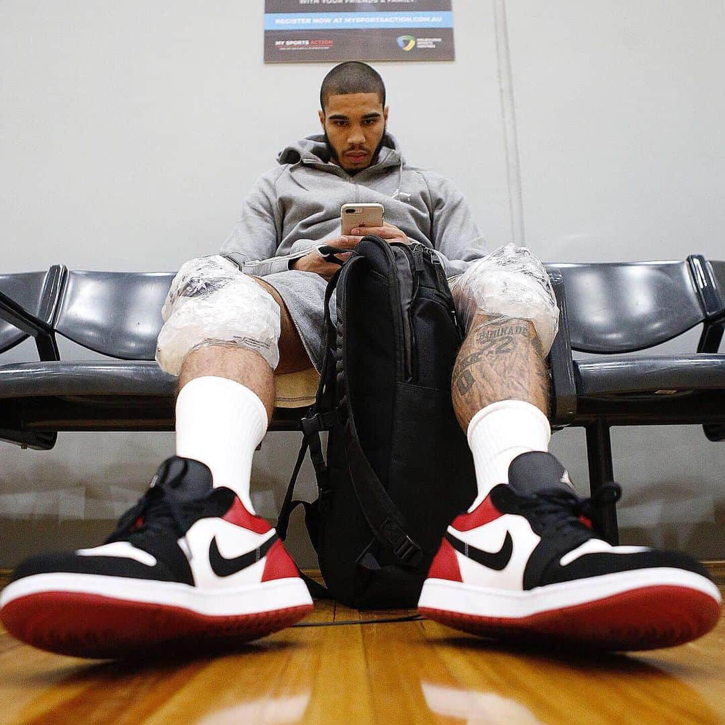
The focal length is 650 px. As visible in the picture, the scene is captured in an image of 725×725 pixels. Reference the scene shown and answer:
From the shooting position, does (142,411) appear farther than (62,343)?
No

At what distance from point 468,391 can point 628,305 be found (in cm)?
89

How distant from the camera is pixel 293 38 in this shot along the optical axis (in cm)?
184

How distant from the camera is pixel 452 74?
1838 mm

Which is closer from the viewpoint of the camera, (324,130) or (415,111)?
(324,130)

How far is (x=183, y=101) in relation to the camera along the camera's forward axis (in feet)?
5.94

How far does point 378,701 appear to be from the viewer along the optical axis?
0.40m

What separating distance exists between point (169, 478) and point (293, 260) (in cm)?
64

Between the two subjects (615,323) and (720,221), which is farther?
(720,221)

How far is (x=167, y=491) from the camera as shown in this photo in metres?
0.54

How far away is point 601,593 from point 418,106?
1.63m

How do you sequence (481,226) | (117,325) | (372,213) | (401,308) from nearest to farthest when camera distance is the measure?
(401,308) < (372,213) < (117,325) < (481,226)

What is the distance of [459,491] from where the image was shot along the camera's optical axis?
2.89ft

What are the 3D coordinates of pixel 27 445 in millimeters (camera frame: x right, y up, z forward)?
(-651, -161, 1256)

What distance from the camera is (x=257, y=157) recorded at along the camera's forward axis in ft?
5.86

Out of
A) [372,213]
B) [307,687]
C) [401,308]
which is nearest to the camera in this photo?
[307,687]

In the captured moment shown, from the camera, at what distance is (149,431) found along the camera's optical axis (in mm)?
1539

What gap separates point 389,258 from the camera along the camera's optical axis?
0.86 meters

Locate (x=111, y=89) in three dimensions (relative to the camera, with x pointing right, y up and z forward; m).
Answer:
(-0.71, 0.77, 1.81)

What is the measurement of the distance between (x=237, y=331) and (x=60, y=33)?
159cm

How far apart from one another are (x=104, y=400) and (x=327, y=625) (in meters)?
0.61

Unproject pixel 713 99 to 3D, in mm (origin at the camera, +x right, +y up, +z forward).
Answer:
(1009, 758, 1856)

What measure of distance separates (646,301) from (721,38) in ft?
3.26
